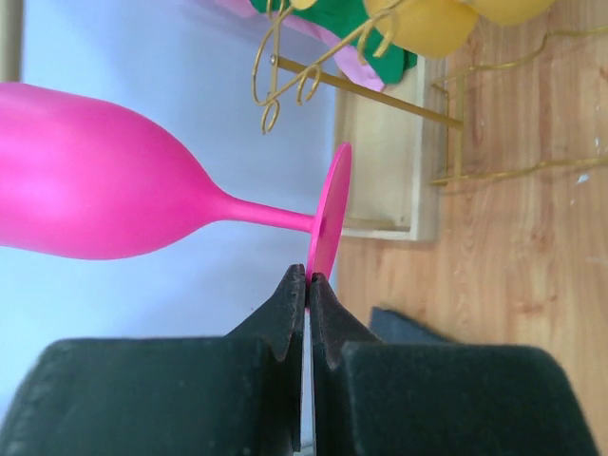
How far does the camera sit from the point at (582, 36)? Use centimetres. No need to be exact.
The camera is 43 cm from the point at (582, 36).
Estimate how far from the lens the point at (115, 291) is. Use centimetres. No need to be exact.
Roughly 62 cm from the viewpoint.
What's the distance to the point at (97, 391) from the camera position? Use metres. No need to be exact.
Estimated at 0.03 m.
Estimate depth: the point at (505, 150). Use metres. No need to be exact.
It's 0.50 m away.
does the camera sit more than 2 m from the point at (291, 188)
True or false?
False
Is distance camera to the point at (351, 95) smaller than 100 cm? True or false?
True
